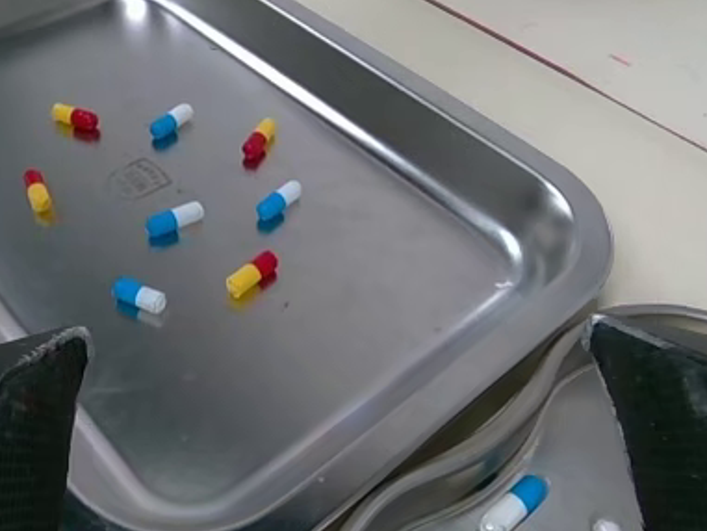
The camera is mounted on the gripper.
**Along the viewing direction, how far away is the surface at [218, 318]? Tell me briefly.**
About 238mm.

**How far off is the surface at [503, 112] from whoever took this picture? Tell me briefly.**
Looks like 327mm.

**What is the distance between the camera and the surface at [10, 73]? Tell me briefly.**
320mm.

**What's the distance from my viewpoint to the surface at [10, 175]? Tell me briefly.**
The surface at [10, 175] sits about 274mm away.

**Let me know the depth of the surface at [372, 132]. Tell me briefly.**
Maybe 306mm.

